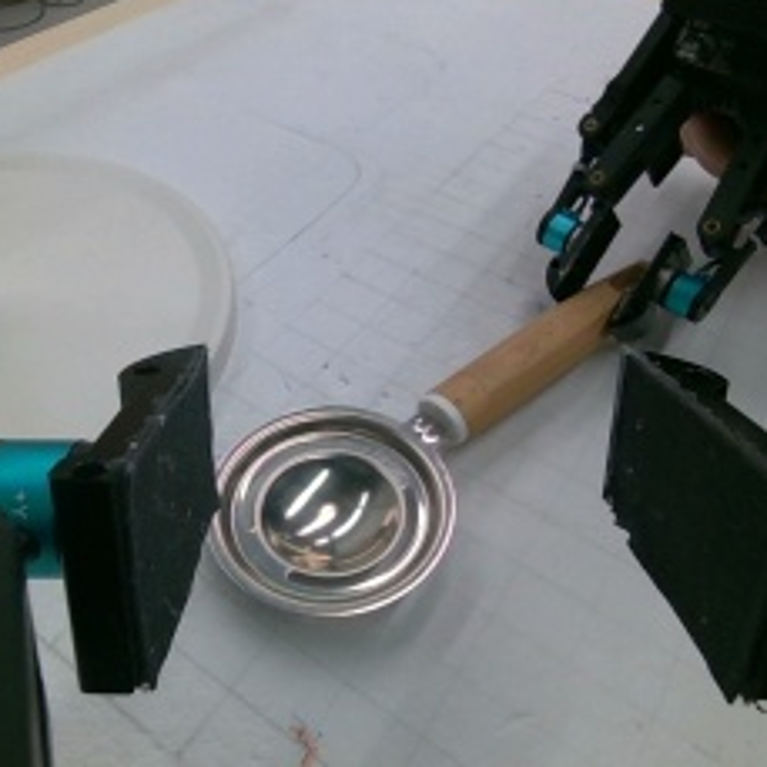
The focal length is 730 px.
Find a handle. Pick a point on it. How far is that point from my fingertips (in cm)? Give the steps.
Where the fingertips would meet: at (403, 412), depth ≈ 11.4 cm
Handle: at (537, 356), depth ≈ 25.5 cm
Ahead = object depth - fingertip depth = 25.5 - 11.4 = 14.1 cm
Right of the fingertips ≈ 5.9 cm
Down from the fingertips ≈ -1.0 cm
Total distance = √(ahead² + right² + down²) = √(14.1² + 5.9² + (-1.0)²) = 15.3 cm
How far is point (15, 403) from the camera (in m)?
0.240
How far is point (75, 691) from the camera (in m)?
0.188
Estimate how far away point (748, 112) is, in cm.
25.4
